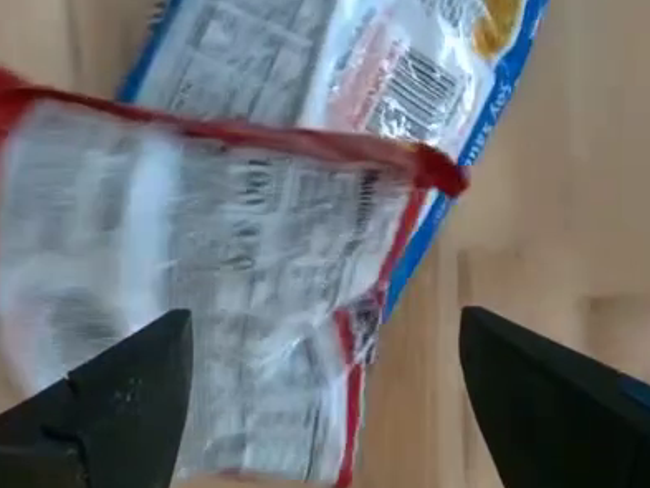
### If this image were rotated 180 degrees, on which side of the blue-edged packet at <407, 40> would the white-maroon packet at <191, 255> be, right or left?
right

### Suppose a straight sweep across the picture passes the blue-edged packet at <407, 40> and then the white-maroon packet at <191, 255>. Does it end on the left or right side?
left

